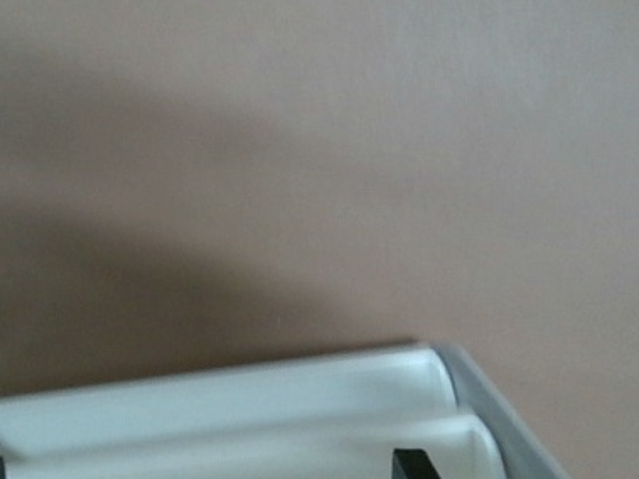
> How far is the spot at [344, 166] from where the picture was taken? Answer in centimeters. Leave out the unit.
34.0
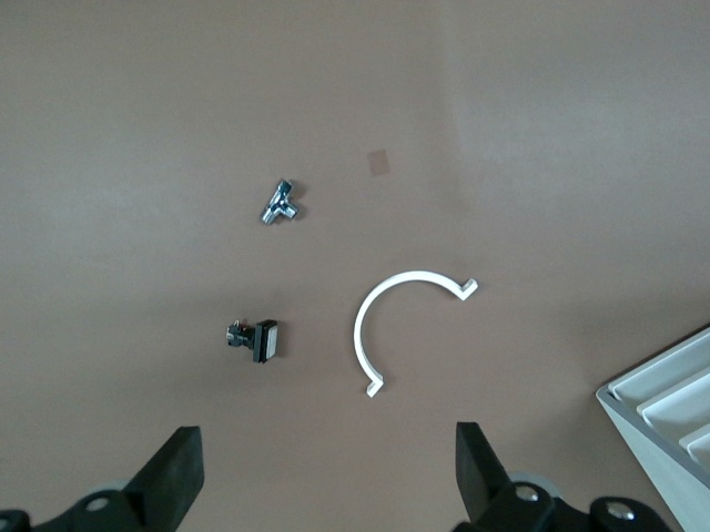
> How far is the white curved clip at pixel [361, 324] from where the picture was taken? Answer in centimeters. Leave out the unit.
56.2
